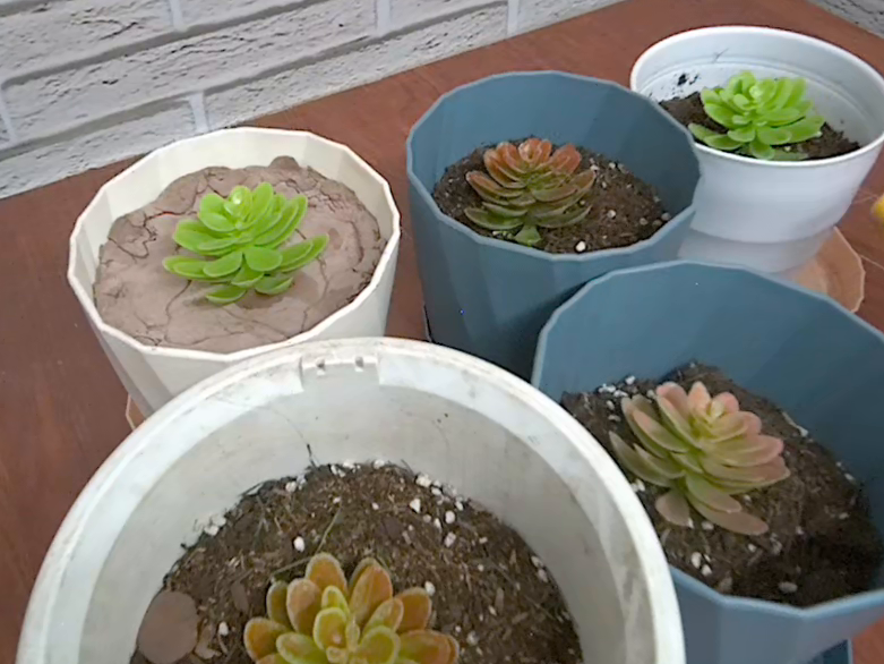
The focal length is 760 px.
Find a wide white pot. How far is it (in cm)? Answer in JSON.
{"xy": [156, 373], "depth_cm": 28.4}
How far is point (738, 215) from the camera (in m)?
0.377
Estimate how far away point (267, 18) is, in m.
0.600
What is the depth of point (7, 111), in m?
0.540
